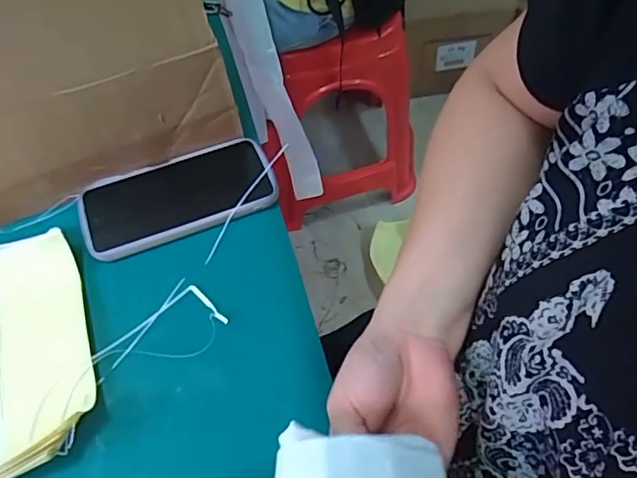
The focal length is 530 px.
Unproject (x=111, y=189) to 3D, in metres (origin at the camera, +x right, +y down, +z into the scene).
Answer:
(-0.193, -0.046, 0.493)

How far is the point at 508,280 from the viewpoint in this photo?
0.28 m

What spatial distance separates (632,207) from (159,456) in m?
0.33

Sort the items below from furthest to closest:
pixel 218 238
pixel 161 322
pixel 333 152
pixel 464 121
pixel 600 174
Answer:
pixel 333 152, pixel 218 238, pixel 161 322, pixel 464 121, pixel 600 174

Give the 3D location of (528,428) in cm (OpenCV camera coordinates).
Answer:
(11.0, 9.9, 27.7)

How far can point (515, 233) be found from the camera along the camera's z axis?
0.945 feet

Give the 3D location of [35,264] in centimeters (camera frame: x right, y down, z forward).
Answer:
(-23.5, 2.1, 43.9)

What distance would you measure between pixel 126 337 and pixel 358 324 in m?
0.27

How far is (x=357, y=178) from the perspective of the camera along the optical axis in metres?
1.25

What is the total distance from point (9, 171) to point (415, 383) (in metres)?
0.38

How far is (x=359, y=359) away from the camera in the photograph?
313 millimetres

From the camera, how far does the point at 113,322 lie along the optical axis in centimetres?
41.9

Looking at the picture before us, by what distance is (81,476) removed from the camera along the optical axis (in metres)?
0.36

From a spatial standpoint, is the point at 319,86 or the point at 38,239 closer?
the point at 38,239

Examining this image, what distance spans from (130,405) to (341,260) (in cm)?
92.5

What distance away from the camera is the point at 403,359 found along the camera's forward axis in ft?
1.03

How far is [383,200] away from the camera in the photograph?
1.39m

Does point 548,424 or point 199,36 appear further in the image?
point 199,36

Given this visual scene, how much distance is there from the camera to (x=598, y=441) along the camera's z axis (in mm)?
232

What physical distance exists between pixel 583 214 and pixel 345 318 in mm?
980

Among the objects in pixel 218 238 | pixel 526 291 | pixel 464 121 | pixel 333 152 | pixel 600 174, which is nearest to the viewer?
pixel 600 174

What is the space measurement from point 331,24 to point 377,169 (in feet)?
1.39

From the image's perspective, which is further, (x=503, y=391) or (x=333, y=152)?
(x=333, y=152)
